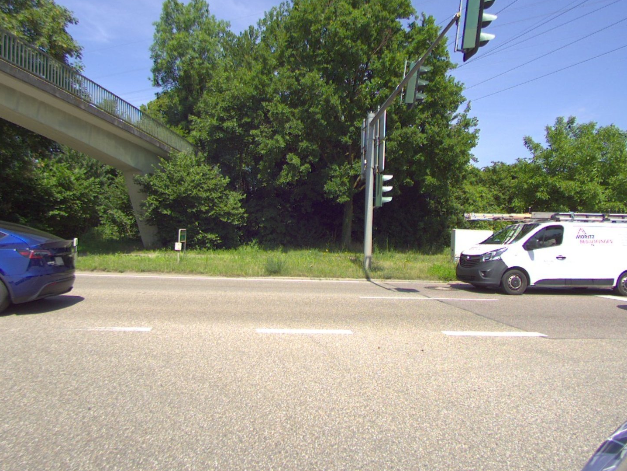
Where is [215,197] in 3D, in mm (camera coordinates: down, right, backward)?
(-1896, -5049, -21906)

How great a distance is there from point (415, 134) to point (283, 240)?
30.7 ft

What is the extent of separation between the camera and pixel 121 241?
23202mm

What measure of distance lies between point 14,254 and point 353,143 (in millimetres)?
18935

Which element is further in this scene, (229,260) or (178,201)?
(178,201)

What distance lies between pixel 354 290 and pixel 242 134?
1330 cm

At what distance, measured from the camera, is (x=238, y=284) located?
1184 centimetres

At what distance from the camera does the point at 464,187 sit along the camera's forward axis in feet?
75.8

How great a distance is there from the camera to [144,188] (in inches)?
835

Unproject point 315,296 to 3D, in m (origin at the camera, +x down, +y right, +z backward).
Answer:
(1.32, 0.04, -9.86)

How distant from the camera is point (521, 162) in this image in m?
27.4

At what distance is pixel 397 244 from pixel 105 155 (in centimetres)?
1720

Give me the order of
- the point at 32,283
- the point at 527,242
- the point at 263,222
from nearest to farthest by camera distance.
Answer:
the point at 32,283, the point at 527,242, the point at 263,222

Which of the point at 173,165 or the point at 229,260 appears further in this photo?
the point at 173,165

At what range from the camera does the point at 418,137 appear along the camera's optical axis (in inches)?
808

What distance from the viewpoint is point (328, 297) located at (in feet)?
32.4

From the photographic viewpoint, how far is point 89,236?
25389 millimetres

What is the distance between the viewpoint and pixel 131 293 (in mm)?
9427

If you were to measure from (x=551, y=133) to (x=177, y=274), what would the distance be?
914 inches

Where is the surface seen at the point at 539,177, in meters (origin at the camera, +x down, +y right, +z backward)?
(-3.29, 13.09, -26.61)

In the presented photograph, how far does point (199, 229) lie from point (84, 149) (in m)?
6.38

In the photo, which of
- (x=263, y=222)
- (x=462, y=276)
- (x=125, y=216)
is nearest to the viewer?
(x=462, y=276)

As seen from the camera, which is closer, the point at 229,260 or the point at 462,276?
the point at 462,276
